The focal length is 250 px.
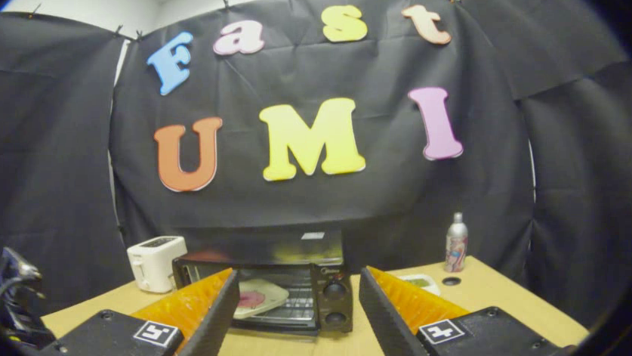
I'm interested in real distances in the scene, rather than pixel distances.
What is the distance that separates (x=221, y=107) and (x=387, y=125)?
59.5cm

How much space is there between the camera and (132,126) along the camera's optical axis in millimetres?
820

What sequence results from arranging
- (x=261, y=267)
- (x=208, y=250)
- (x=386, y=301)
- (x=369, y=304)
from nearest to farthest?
(x=386, y=301) < (x=369, y=304) < (x=261, y=267) < (x=208, y=250)

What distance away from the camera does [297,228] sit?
796mm

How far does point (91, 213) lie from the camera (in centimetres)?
63.3

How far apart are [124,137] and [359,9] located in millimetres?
1231

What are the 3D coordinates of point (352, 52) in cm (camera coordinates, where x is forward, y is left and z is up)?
(81.0, -14.8, 54.0)

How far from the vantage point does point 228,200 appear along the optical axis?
0.803 m

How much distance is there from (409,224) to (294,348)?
578mm

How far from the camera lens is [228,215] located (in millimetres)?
801

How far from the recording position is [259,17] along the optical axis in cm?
83.1

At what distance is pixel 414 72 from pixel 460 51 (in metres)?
0.280

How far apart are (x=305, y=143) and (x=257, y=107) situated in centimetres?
23.1

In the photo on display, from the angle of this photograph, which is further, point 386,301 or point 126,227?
point 126,227

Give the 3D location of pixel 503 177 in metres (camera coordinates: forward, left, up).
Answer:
(0.720, -0.712, 0.003)

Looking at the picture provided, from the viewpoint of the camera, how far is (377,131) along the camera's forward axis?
79.0 cm

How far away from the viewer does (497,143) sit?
72.7 cm

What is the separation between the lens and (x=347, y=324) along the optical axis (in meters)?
0.372

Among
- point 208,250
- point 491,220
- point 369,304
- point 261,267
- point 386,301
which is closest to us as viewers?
point 386,301

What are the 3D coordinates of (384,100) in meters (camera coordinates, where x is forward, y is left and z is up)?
(0.792, -0.245, 0.307)

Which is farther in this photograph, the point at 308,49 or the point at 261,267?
the point at 308,49

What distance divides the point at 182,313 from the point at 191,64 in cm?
106.6

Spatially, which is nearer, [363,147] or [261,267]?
[261,267]
